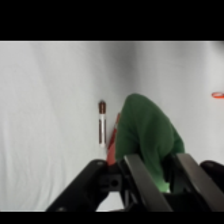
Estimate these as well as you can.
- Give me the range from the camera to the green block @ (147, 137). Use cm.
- Approx. 12.4 cm.
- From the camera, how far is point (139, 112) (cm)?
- Approx. 13.8 cm.
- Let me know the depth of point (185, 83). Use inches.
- Approx. 15.7 in.
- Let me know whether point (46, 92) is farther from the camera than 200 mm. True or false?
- True.
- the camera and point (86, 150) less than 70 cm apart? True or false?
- True.
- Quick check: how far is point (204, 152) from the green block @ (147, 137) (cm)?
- Approx. 40.6 cm.
